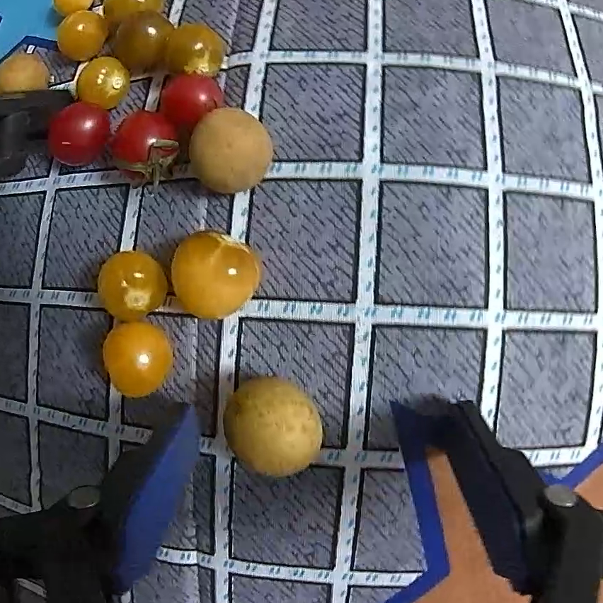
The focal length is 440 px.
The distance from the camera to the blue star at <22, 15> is fifteen centimetres.
